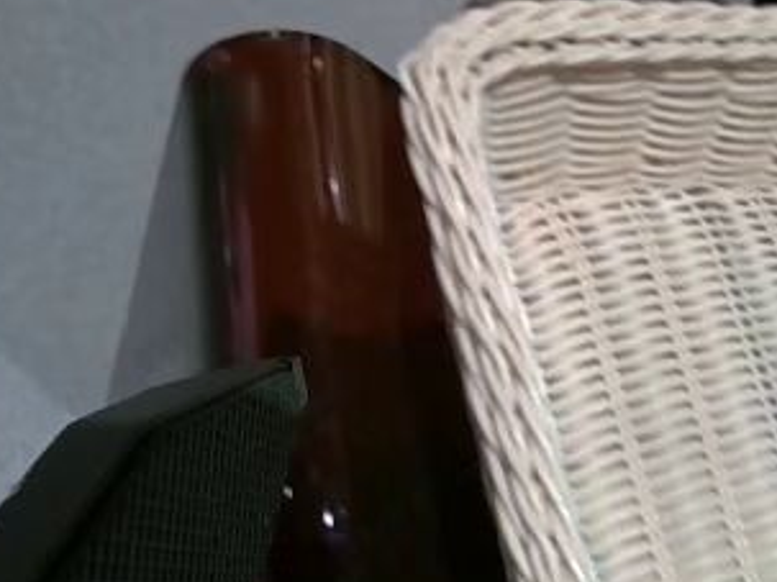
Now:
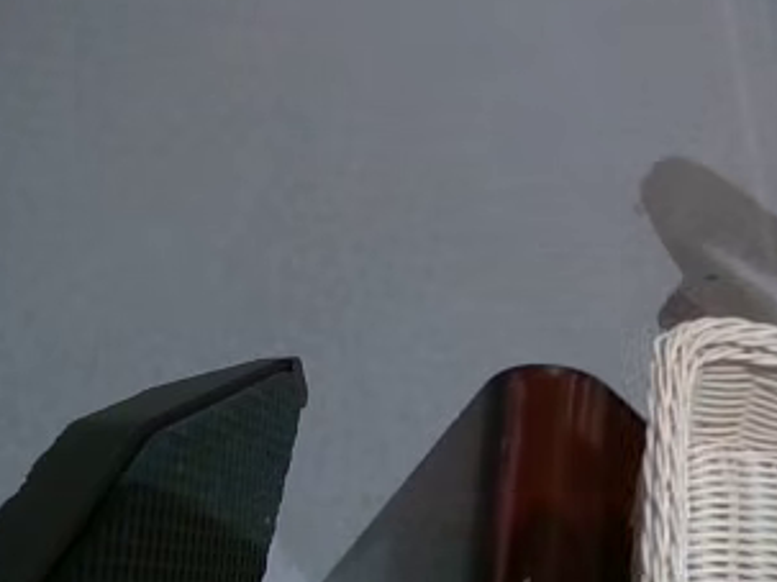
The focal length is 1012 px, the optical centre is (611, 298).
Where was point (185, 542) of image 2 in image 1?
on the gripper
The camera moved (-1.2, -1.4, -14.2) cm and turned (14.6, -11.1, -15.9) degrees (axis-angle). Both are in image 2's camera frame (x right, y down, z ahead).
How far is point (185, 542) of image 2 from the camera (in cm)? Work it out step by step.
Match in image 1: it moves with the camera, so can't triangulate
Estimated depth ~ 8.4 cm
